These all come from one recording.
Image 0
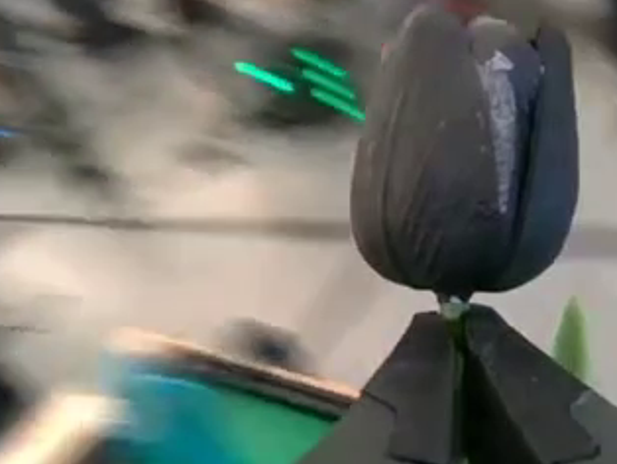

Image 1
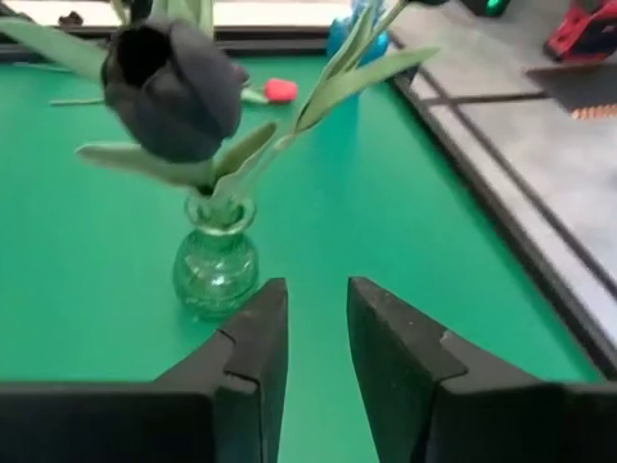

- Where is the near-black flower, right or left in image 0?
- right
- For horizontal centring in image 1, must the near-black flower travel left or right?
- right
